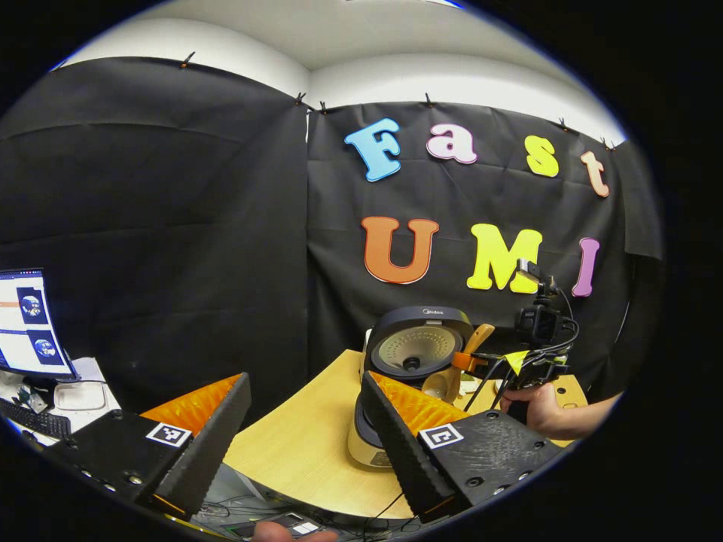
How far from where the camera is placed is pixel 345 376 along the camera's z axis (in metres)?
0.71

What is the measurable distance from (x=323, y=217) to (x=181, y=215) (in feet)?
1.95

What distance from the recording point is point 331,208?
39.11 inches

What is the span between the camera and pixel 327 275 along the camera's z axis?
1.03 meters

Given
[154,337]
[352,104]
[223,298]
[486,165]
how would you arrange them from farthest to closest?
[352,104] > [486,165] > [223,298] > [154,337]

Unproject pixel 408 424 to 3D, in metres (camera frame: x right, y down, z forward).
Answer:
(0.025, 0.077, 0.086)

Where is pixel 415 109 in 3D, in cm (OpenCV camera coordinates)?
(29.5, -82.6, 84.6)

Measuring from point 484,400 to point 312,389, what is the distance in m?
0.54

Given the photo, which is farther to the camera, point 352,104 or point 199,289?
point 352,104

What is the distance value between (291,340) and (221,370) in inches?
13.77

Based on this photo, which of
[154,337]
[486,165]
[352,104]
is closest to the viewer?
[154,337]

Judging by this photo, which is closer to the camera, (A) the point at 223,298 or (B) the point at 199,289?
(B) the point at 199,289

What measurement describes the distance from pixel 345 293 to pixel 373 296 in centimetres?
12.5

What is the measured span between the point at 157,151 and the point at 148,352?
0.67m

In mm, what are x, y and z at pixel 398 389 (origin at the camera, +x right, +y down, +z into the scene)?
(25, 77, 123)

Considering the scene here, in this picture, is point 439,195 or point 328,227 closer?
point 439,195

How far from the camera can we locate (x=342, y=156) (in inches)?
38.23

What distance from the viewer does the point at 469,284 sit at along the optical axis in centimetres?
90.0

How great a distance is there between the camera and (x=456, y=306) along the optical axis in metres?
0.91

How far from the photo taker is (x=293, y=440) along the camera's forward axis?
0.40 m

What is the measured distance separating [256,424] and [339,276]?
72.4 centimetres

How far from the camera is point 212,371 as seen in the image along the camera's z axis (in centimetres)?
64.7

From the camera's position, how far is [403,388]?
124mm
